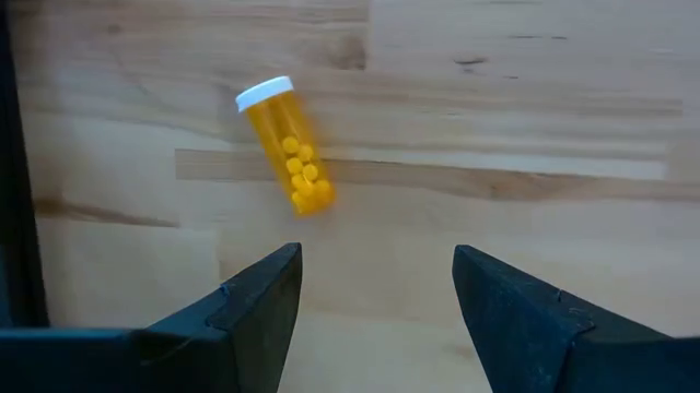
Q: How far is the orange medicine bottle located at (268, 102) displaced vertically from the end effector's aim, in the end effector frame?
A: Up: 42 mm
Q: I'm aiming for the orange medicine bottle: left or right from here?
A: Left
Q: 140 mm forward along the gripper axis — would that still leave it short of the orange medicine bottle?
A: No
